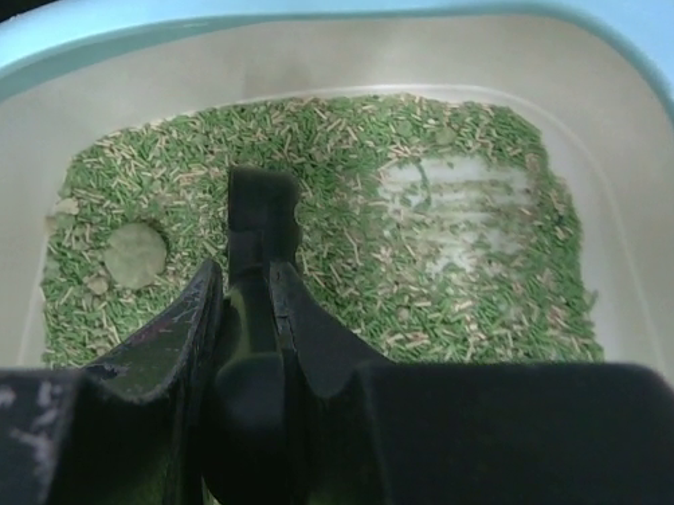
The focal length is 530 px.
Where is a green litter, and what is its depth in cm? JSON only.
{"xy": [441, 223], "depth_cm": 25.6}
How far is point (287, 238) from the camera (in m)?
0.184
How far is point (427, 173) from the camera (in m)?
0.258
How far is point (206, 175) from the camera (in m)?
0.293
